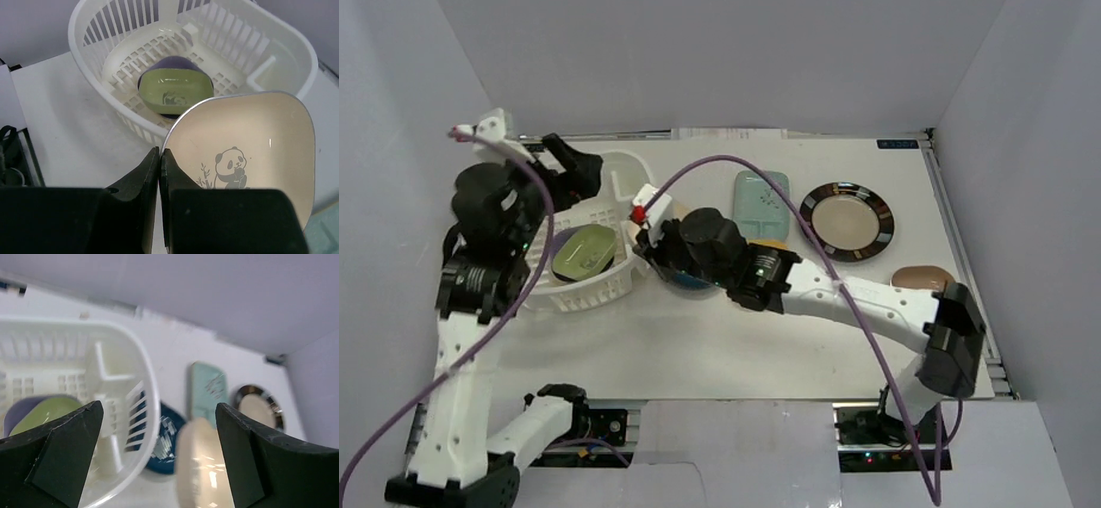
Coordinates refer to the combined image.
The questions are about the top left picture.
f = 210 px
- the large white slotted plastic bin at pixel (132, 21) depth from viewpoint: 0.506 meters.
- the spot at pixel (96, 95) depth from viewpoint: 0.472 meters.
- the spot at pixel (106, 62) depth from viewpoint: 0.498 meters.
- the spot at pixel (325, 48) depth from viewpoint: 0.552 meters.
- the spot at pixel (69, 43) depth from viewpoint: 0.324 meters.
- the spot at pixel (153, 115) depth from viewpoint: 0.450 meters.
